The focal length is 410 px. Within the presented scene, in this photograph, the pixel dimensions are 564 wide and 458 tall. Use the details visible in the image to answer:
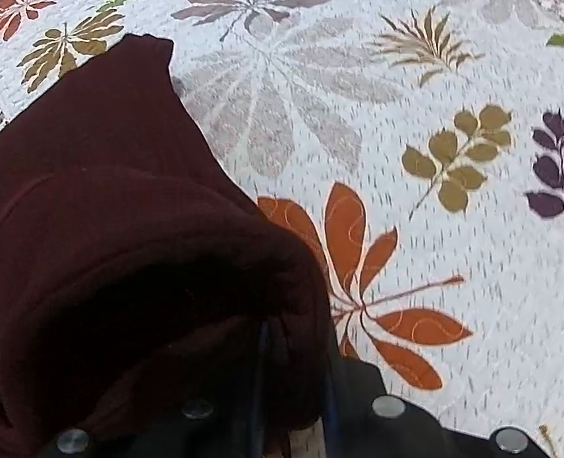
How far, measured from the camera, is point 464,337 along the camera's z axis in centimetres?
18.9

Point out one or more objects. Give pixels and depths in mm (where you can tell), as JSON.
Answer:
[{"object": "pants", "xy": [105, 235]}, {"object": "quilt", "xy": [454, 117], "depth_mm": 247}]

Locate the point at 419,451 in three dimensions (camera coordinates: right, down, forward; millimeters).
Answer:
(26, 42, 65)

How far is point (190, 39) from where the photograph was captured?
325mm

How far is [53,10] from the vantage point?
409 mm

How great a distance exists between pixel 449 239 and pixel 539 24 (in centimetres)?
25.3

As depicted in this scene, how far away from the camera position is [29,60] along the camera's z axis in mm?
365

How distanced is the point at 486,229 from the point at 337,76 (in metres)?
0.151

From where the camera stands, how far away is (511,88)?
25.1cm

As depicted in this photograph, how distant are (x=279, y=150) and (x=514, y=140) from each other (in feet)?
0.517

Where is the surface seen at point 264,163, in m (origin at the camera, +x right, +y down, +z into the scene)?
(-0.011, -0.042, 0.256)

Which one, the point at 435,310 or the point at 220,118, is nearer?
the point at 435,310

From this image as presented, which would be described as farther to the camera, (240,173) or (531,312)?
(240,173)

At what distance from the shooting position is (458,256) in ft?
0.685

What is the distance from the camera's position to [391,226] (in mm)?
224

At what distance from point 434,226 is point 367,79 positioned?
0.397 feet

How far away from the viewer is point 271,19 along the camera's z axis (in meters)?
0.320
